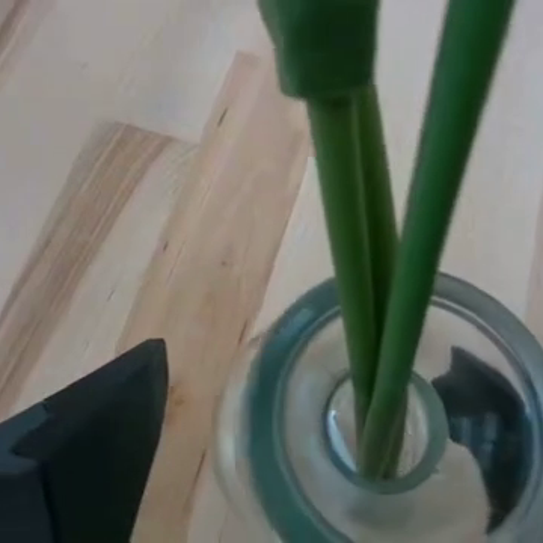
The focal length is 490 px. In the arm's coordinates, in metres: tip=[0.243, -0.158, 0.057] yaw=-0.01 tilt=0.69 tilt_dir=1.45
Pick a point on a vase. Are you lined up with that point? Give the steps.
Vase: pixel (293, 404)
Spot straight below the gripper: (308, 361)
Error right in the picture ≈ -0.008 m
Error up in the picture ≈ -0.012 m
Picture right, in the arm's axes = (cos(yaw), sin(yaw)) = (cos(-0.01), sin(-0.01)) = (1.000, -0.010)
Picture up, in the arm's axes = (-sin(yaw), cos(yaw)) = (0.010, 1.000)
Move = error right * picture right + error up * picture up = -0.008 * (1.000, -0.010) + (-0.012) * (0.010, 1.000) = (-0.008, -0.012) m
Goal = tip + move = (0.243, -0.158) + (-0.008, -0.012) = (0.235, -0.170) m
Distance to move = sqrt((-0.008)^2 + (-0.012)^2) = 0.014 m
Lined up (within 0.02 m)? 0.014 < 0.02, so yes
